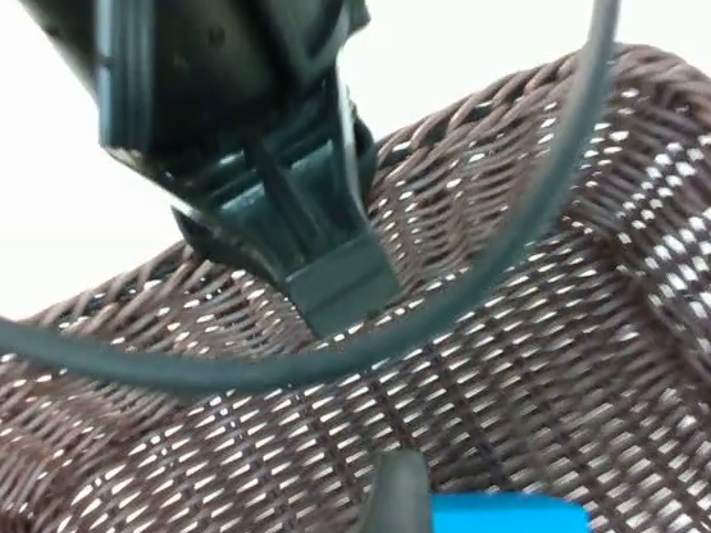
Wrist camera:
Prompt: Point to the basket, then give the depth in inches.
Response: (602,336), 14.2 inches

